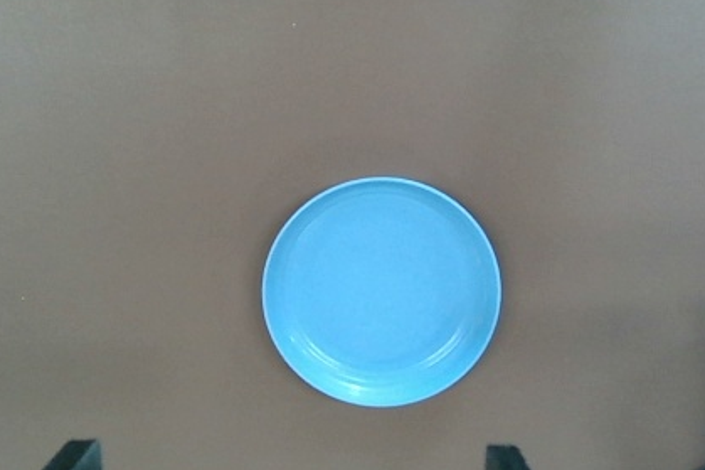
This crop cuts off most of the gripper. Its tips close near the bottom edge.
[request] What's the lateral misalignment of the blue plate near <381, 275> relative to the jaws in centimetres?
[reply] right: 4.8 cm
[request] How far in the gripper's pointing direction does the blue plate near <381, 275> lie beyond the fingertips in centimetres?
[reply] around 39.4 cm
